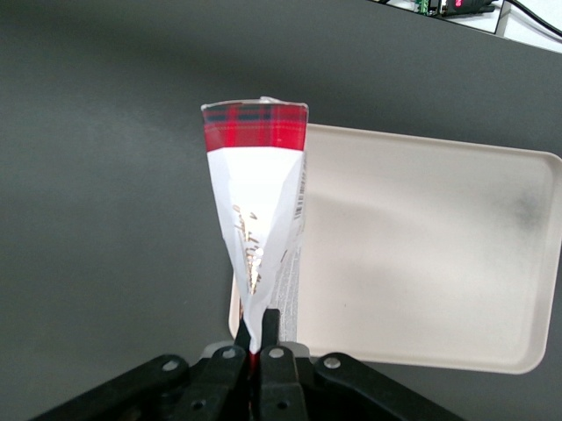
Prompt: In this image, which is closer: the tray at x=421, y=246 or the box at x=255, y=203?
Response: the box

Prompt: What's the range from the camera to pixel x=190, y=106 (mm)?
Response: approx. 389 mm

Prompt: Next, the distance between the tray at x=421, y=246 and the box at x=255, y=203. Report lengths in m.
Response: approx. 0.326 m

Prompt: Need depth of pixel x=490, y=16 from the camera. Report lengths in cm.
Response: approx. 39.5 cm

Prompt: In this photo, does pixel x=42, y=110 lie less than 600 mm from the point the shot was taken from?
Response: yes

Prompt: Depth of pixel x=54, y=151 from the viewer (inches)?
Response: approx. 15.2 in

